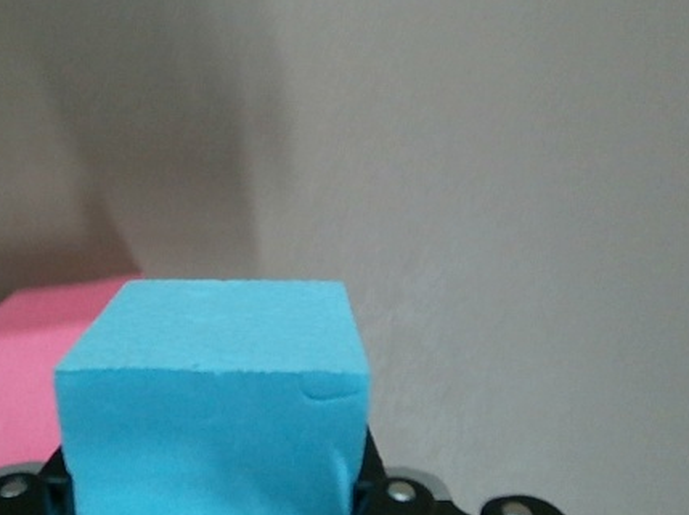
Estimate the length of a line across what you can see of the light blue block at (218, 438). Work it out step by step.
Physical span ≈ 5.6 cm
Opposite edges: (63, 438), (363, 438)
Span in the image = 363 − 63 = 300 px
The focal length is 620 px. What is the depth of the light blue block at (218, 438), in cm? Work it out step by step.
Depth = focal length × physical span / span in the image = 620 × 5.6 / 300 = 11.6 cm
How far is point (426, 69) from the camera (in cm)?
26.1
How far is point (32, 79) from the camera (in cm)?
26.2
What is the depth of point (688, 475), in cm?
29.7
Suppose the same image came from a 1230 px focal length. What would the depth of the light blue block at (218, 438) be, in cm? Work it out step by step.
Depth = focal length × physical span / span in the image = 1230 × 5.6 / 300 = 23.0 cm
